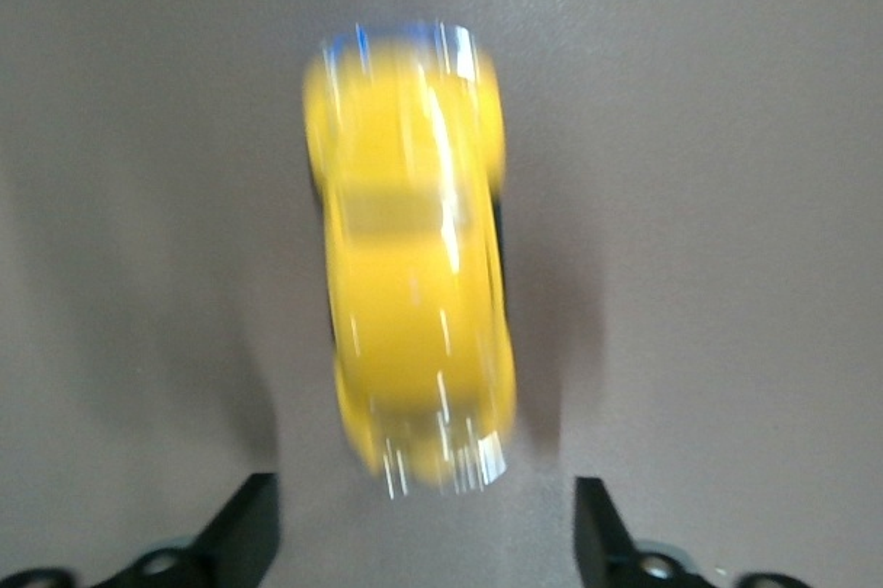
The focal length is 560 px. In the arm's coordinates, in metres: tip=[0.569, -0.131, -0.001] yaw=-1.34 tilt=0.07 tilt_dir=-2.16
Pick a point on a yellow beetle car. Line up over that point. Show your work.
Yellow beetle car: at (401, 102)
Spot straight below the gripper: (431, 494)
Error right in the image: about -0.004 m
Error up in the image: about 0.105 m
Image right, in the arm's axes = (cos(yaw), sin(yaw)) = (cos(-1.34), sin(-1.34)) = (0.229, -0.973)
Image up, in the arm's axes = (-sin(yaw), cos(yaw)) = (0.973, 0.229)
Move = error right * image right + error up * image up = -0.004 * (0.229, -0.973) + 0.105 * (0.973, 0.229) = (0.101, 0.028) m
Goal = tip + move = (0.569, -0.131) + (0.101, 0.028) = (0.670, -0.103) m
Length of the move = sqrt(0.101^2 + 0.028^2) = 0.105 m
Lined up to begin with (within 0.02 m)? 0.105 >= 0.02, so no
